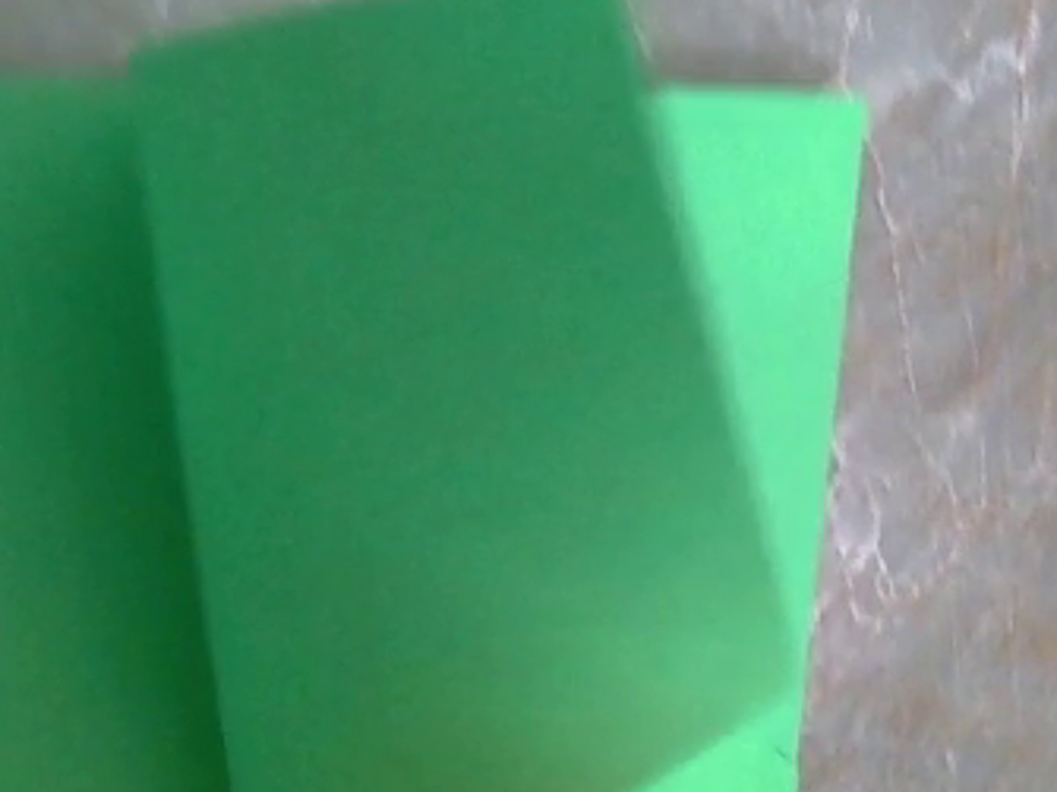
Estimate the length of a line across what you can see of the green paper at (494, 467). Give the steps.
Physical size ~ 3.2 cm
Edges: (195, 514), (731, 430)
Size in pixels = sqrt((731 - 195)**2 + (514 - 430)**2) = 543 px
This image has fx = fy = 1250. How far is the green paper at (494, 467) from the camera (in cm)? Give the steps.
Depth = focal length * physical size / size in pixels = 1250 * 3.2 / 543 = 7.4 cm
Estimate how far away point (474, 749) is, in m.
0.08
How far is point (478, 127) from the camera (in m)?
0.06
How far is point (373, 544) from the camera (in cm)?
6.8
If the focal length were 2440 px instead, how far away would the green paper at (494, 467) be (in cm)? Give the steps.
Depth = focal length * physical size / size in pixels = 2440 * 3.2 / 543 = 14.4 cm
